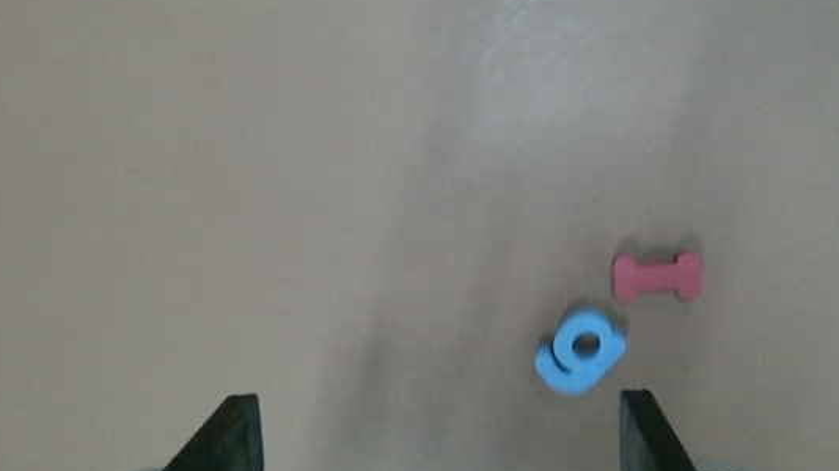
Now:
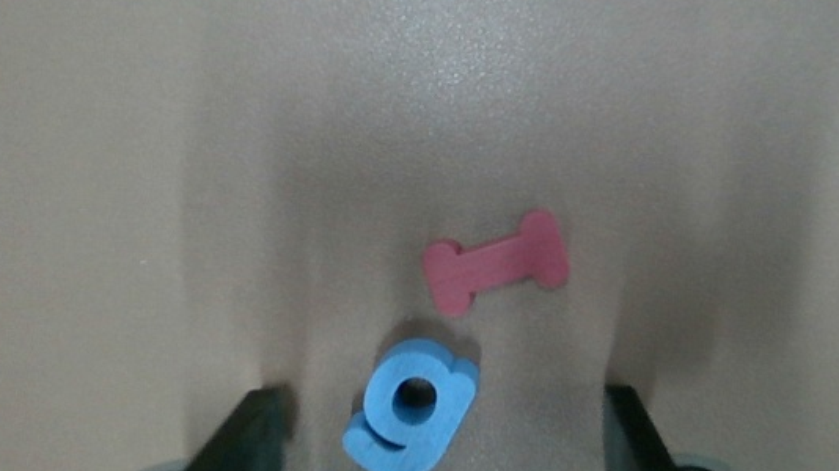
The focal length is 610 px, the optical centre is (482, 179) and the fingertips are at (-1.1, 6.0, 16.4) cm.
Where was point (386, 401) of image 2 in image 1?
[569, 342]
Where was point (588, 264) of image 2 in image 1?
[713, 290]
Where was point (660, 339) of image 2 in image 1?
[754, 345]
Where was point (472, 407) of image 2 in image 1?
[620, 359]
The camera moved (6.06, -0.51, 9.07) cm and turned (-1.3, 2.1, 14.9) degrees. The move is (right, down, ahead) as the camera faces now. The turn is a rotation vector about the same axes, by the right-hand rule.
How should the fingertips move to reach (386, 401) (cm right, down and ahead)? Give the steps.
Match in image 1: (569, 342)
Lens distortion: small
Without the rotation = (569, 342) rotated by (1.3, -2.1, -14.9) degrees = (583, 302)
Parallax in x = 583 - 386 = 197 px
Pixels from centre = 583 - 482 = 101 px
Depth = (focal length * move right - pixels from centre * move ahead) / parallax = (610 * 6.06 - 101 * 9.07) / 197 = (3696.6 - 916.07) / 197 = 2780.53 / 197 = 14.1 cm
Right of the camera = (x - centre x) * depth / focal length = (386 - 482) * 14.1 / 610 = -2.2 cm
Down from the camera = (y - centre y) * depth / focal length = (401 - 179) * 14.1 / 610 = 5.1 cm
From the fingertips = (right, down, depth) - fingertips = (-2.2, 5.1, 14.1) - (-1.1, 6.0, 16.4) = (-1.1, -0.9, -2.3) cm
Between the fingers? maybe
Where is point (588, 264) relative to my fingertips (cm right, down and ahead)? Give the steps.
Match in image 1: (713, 290)
Lens distortion: small
Without the rotation = (713, 290) rotated by (1.3, -2.1, -14.9) degrees = (706, 215)
Parallax in x = 706 - 588 = 118 px
Pixels from centre = 706 - 482 = 224 px
Depth = (focal length * move right - pixels from centre * move ahead) / parallax = (610 * 6.06 - 224 * 9.07) / 118 = (3696.6 - 2031.68) / 118 = 1664.92 / 118 = 14.1 cm
Right of the camera = (x - centre x) * depth / focal length = (588 - 482) * 14.1 / 610 = 2.5 cm
Down from the camera = (y - centre y) * depth / focal length = (264 - 179) * 14.1 / 610 = 2.0 cm
From the fingertips = (right, down, depth) - fingertips = (2.5, 2.0, 14.1) - (-1.1, 6.0, 16.4) = (3.6, -4.0, -2.3) cm
Between the fingers? no
